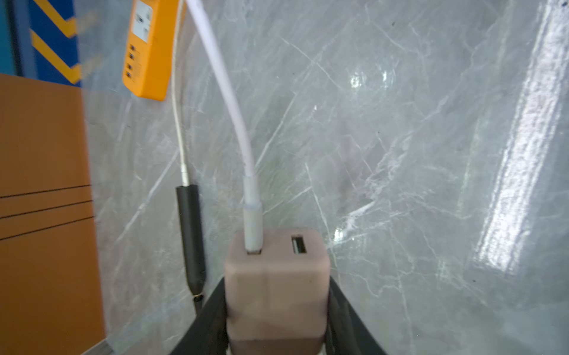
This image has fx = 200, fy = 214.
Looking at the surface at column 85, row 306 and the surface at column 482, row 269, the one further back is the surface at column 85, row 306.
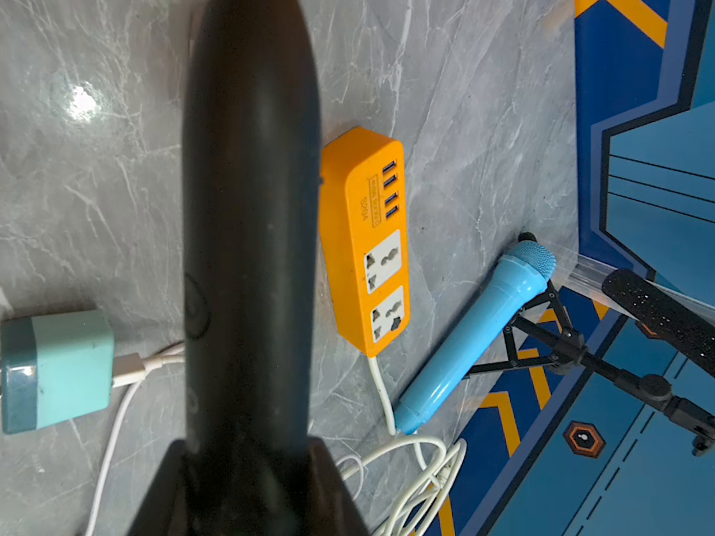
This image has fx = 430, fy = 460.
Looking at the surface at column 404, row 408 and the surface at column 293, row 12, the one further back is the surface at column 404, row 408.
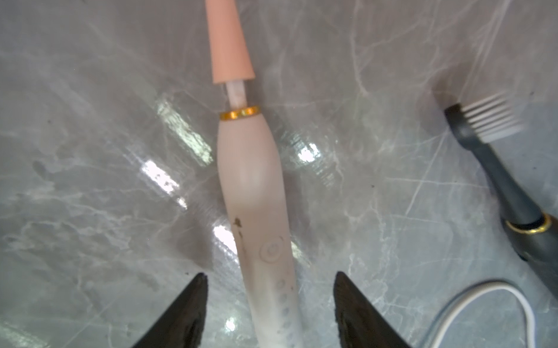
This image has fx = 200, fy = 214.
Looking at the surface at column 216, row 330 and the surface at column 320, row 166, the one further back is the surface at column 216, row 330.
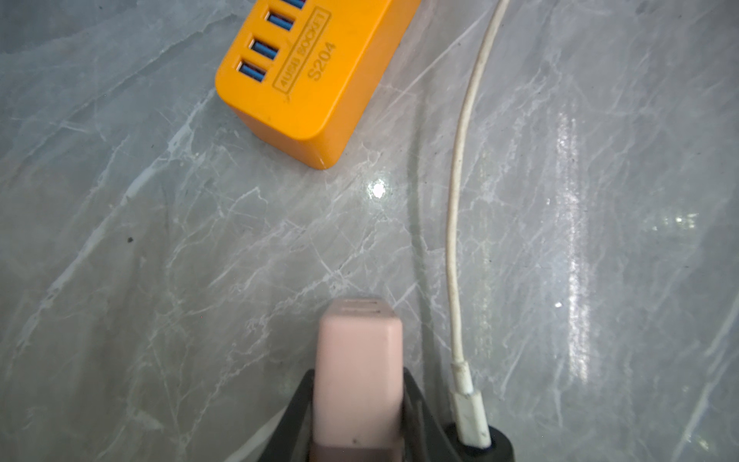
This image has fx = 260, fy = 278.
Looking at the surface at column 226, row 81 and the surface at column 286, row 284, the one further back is the surface at column 286, row 284.
